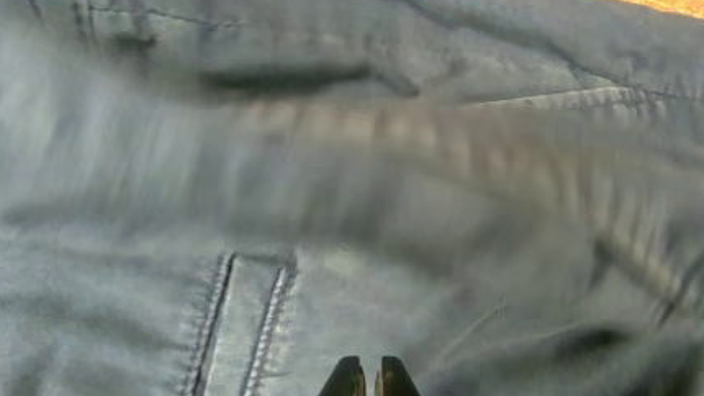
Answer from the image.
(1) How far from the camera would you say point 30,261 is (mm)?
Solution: 151
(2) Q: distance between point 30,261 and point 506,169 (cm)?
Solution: 14
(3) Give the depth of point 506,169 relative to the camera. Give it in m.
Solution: 0.17
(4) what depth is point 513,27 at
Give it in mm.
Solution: 168
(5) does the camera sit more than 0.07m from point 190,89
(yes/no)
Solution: yes
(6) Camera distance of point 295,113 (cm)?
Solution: 16
